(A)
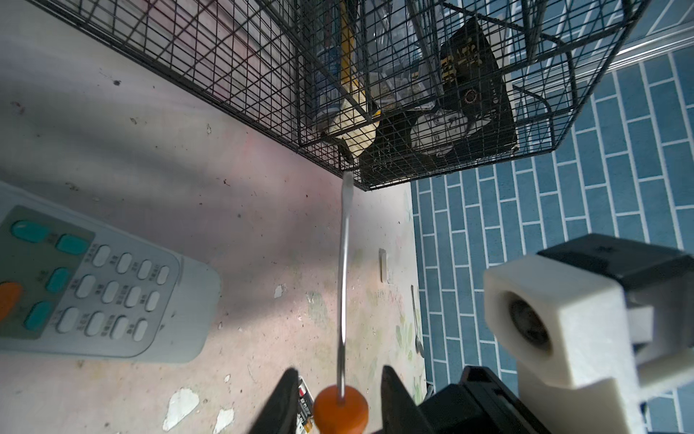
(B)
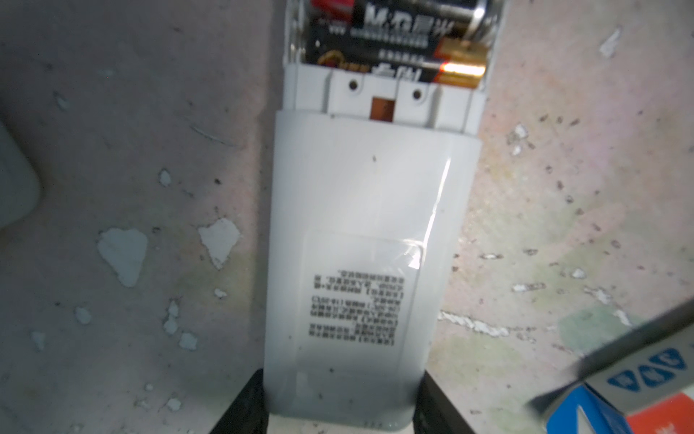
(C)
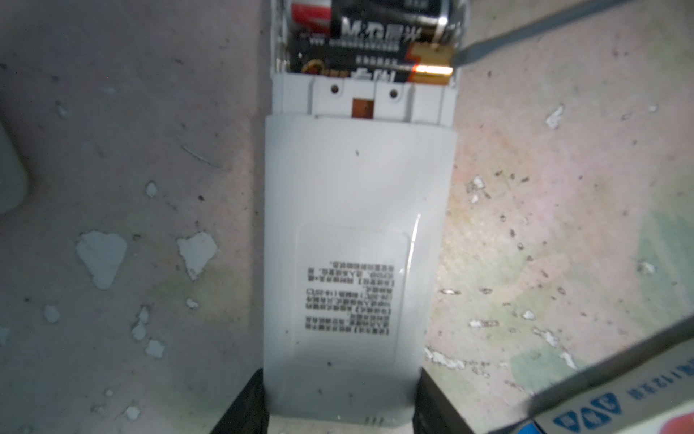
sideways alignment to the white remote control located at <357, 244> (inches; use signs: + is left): -0.3
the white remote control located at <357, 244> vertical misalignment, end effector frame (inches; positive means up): 2.1
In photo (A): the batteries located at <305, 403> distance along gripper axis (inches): 3.4
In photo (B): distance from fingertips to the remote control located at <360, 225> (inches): 2.3
